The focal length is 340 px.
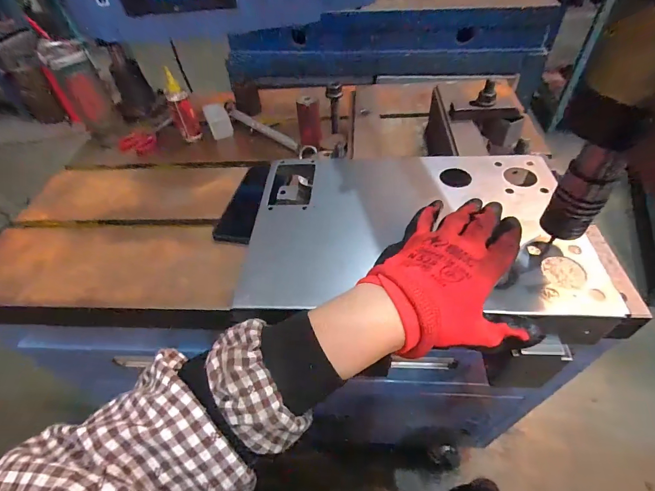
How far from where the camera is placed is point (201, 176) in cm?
66.4

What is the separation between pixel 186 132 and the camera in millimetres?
683

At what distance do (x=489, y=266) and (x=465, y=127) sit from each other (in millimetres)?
339

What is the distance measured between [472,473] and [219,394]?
100.9 cm

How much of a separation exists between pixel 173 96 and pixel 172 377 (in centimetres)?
58.6

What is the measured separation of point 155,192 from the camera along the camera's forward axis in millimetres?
610

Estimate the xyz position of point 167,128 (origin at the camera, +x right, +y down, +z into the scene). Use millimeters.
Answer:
(-338, -249, 727)

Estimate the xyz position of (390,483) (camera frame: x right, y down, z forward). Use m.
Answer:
(0.165, 0.627, 0.907)

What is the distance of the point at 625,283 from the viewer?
40.6cm

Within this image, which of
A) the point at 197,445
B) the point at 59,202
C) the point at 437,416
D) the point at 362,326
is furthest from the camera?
the point at 437,416

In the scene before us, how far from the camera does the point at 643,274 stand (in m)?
1.22

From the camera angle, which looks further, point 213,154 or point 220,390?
point 213,154

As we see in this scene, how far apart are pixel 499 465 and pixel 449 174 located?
3.084 feet

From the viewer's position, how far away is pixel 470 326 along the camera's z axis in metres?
0.24

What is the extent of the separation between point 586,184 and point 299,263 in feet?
0.75

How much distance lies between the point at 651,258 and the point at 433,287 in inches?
56.49

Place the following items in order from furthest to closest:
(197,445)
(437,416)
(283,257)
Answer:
(437,416)
(283,257)
(197,445)

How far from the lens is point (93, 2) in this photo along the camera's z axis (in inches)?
23.86

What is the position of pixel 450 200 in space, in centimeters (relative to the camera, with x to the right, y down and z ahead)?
(12.1, -4.4, 33.7)

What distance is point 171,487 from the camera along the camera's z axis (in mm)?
192

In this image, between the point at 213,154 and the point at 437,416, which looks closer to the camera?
the point at 213,154

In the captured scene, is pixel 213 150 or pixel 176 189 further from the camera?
pixel 213 150

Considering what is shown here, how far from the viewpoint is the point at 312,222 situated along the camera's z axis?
34.4 centimetres
